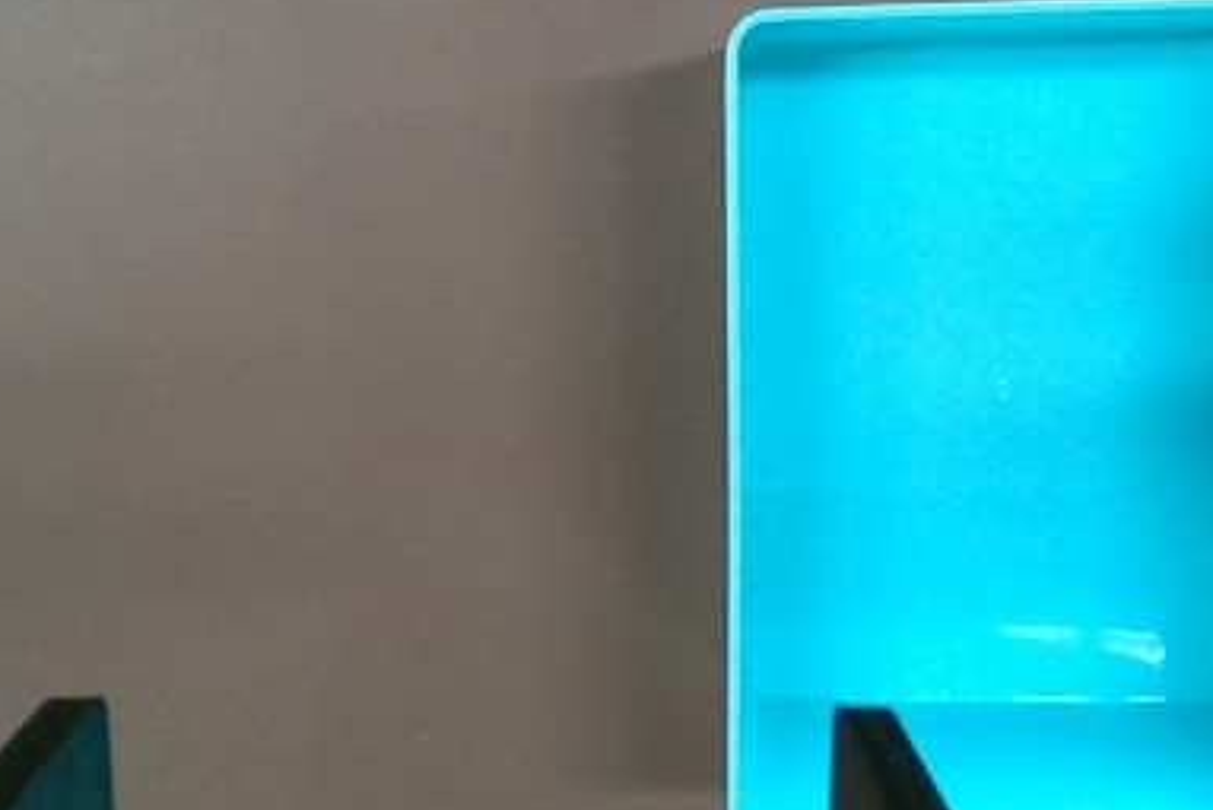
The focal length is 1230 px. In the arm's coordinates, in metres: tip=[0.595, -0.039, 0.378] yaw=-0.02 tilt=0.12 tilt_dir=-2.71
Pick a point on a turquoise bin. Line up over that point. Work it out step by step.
Turquoise bin: pixel (1087, 268)
Spot straight below the gripper: (622, 279)
Error right in the image ≈ 0.196 m
Error up in the image ≈ 0.005 m
Image right, in the arm's axes = (cos(yaw), sin(yaw)) = (cos(-0.02), sin(-0.02)) = (1.000, -0.020)
Image up, in the arm's axes = (-sin(yaw), cos(yaw)) = (0.020, 1.000)
Move = error right * image right + error up * image up = 0.196 * (1.000, -0.020) + 0.005 * (0.020, 1.000) = (0.196, 0.001) m
New position = tip + move = (0.595, -0.039) + (0.196, 0.001) = (0.791, -0.038) m
Length of the move = sqrt(0.196^2 + 0.001^2) = 0.196 m
Lined up to begin with (within 0.02 m)? 0.196 >= 0.02, so no
